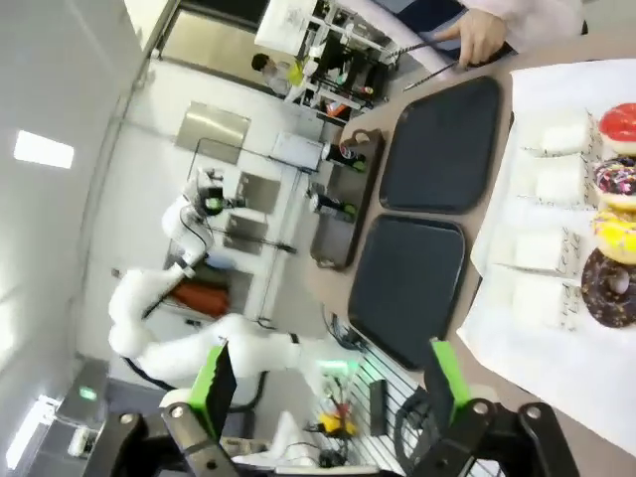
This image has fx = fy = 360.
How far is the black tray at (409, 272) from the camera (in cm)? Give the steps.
Physical size ≈ 26.0 cm
Edge pixels: (388, 354), (424, 218)
Size in the image = √((424 - 388)² + (354 - 218)²) = 141 px
Distance = focal length · physical size / size in the image = 360 · 26.0 / 141 = 66.4 cm
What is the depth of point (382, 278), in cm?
73.0
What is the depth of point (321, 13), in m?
2.59
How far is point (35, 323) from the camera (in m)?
2.19
